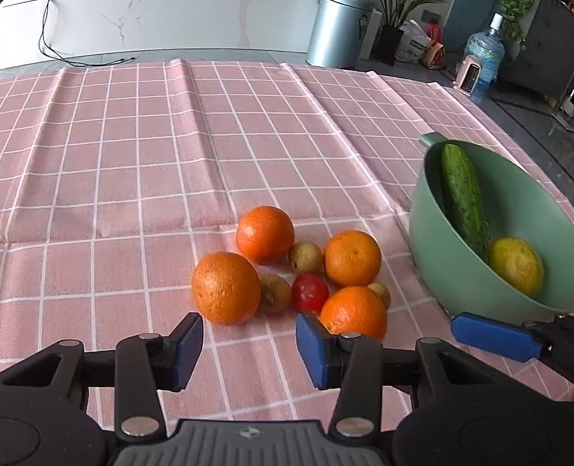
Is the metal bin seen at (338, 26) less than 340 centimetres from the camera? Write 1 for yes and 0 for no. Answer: 1
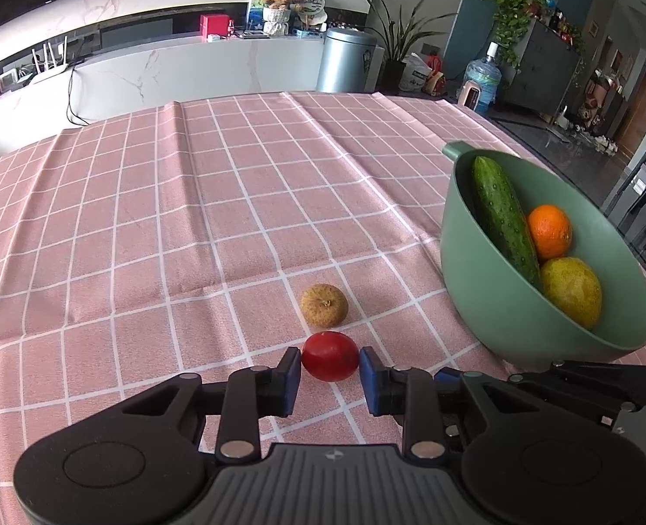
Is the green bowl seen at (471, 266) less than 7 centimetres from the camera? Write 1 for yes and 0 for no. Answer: 0
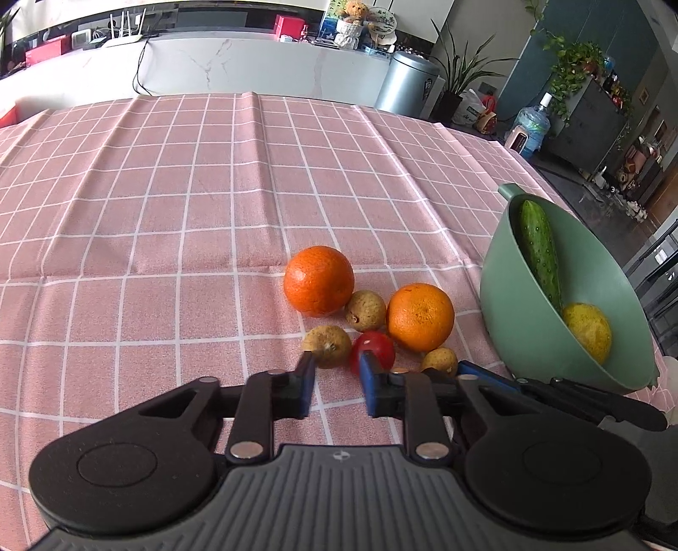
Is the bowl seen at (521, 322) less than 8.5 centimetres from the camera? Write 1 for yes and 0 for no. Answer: 0
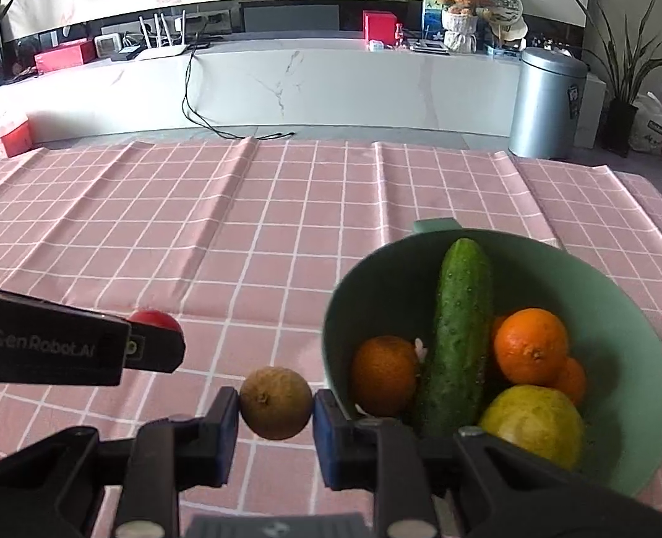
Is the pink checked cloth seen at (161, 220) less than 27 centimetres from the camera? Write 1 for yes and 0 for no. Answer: 0
